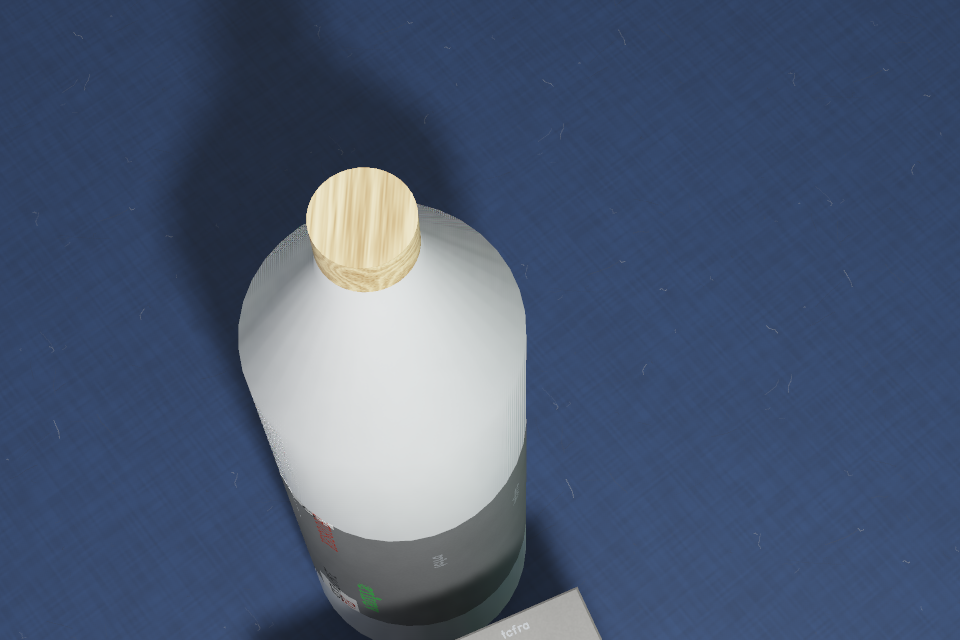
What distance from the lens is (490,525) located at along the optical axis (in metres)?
0.674

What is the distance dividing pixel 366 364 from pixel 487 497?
11.1 centimetres

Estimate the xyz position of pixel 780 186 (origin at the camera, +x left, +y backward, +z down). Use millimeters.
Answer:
(-134, -867, -60)

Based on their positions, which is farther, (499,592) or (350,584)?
(499,592)

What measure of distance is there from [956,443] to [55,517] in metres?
0.380

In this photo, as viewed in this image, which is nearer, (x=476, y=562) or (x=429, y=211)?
(x=429, y=211)

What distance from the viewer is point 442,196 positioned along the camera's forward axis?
0.868 metres

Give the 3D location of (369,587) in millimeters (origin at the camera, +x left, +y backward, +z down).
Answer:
(40, -708, 98)

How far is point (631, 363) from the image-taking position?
835mm

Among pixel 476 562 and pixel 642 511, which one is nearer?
pixel 476 562

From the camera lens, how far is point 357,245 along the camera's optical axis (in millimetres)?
516

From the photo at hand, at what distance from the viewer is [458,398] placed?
0.567 m

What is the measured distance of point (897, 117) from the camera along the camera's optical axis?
87.9 cm

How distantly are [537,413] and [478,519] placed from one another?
0.576 ft

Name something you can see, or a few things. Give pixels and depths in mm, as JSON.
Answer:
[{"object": "bottle", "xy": [395, 406], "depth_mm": 560}]

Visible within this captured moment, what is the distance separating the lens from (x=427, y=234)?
0.550 meters

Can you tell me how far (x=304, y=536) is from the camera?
2.354 feet

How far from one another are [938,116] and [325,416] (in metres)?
0.420
